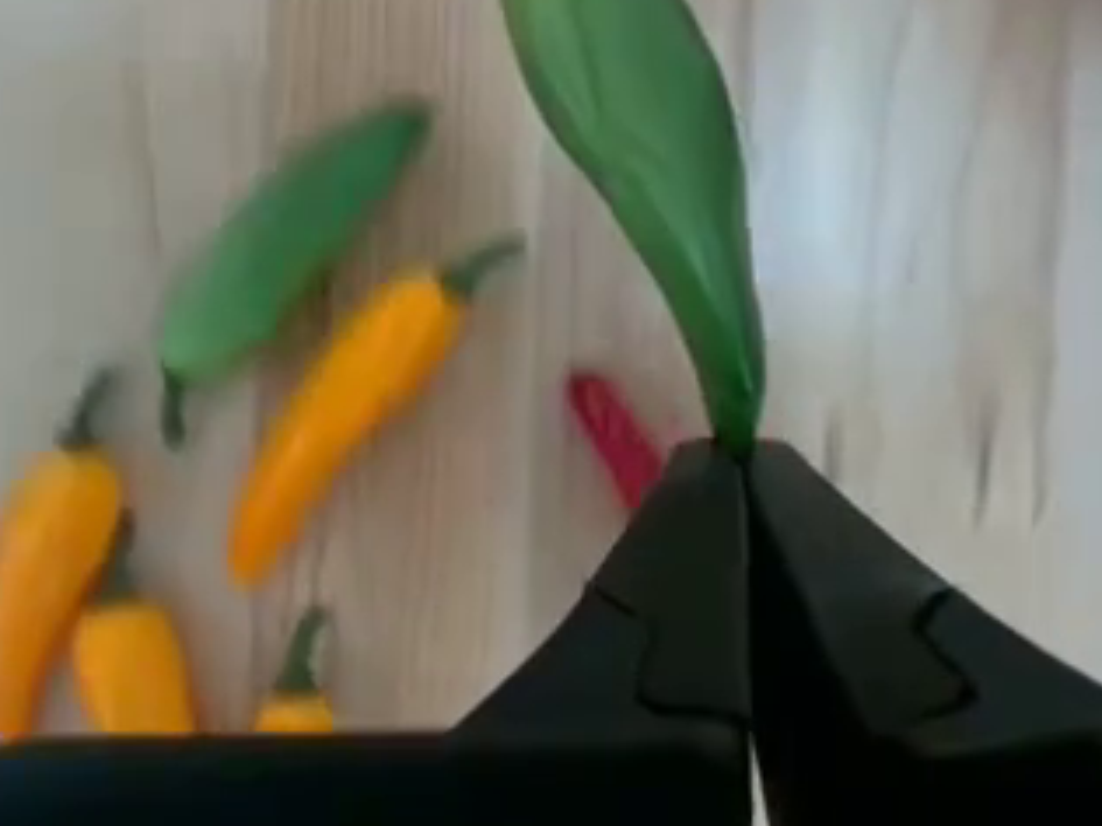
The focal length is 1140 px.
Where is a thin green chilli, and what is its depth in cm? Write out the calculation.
Pixel: (638, 82)
Endpoints: (554, 136), (713, 56)
Apparent size = √((713 − 554)² + (136 − 56)²) = 178 px
Physical size ≈ 1.8 cm
Depth = focal length × physical size ÷ apparent size = 1140 × 1.8 ÷ 178 = 11.5 cm
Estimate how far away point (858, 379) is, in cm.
18.9
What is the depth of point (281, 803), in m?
0.035
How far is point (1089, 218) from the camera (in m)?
0.191
